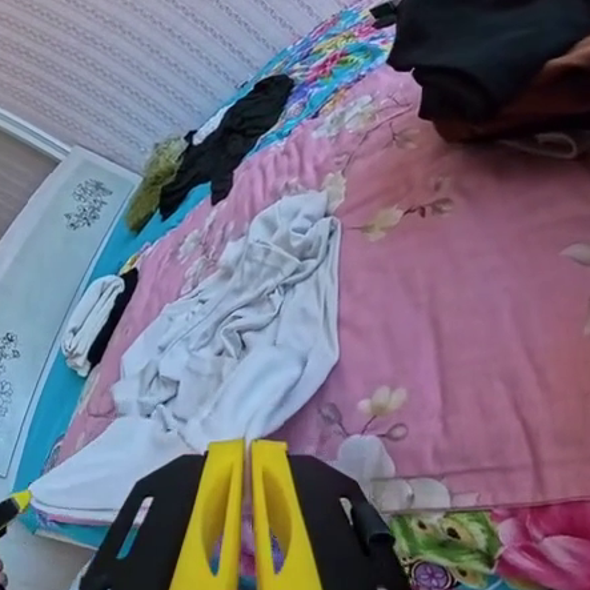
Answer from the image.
Q: depth of pixel (289, 304)
Use centimeters.
A: Roughly 42.4 centimeters
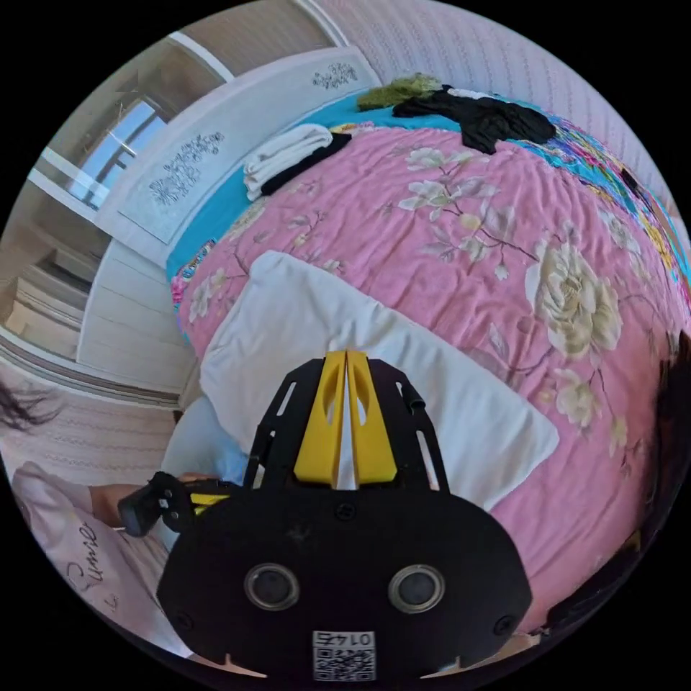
Q: depth of pixel (481, 457)
Use centimeters.
A: Roughly 13.4 centimeters
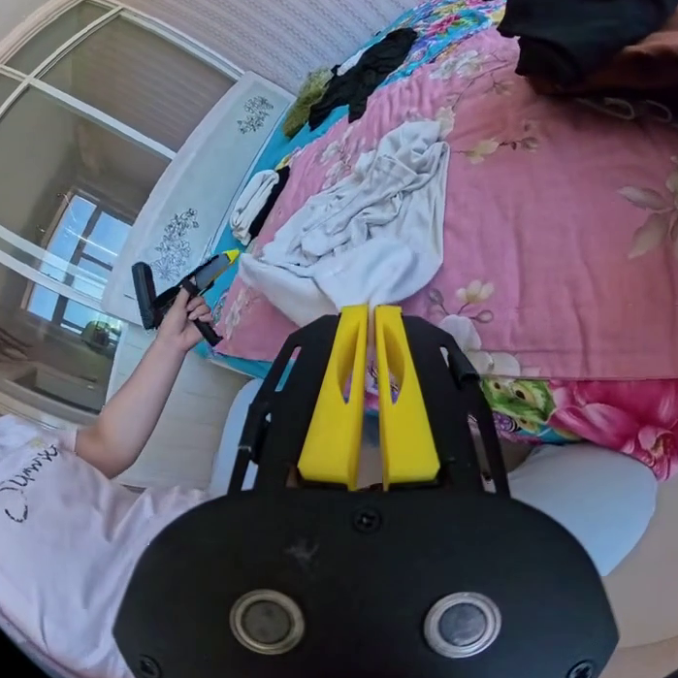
Q: depth of pixel (309, 66)
Use centimeters.
A: Roughly 118.2 centimeters
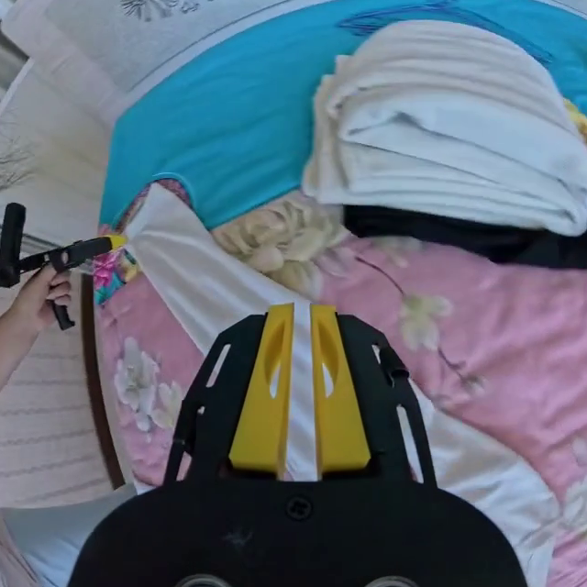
Q: depth of pixel (335, 182)
Use centimeters.
A: Roughly 22.6 centimeters
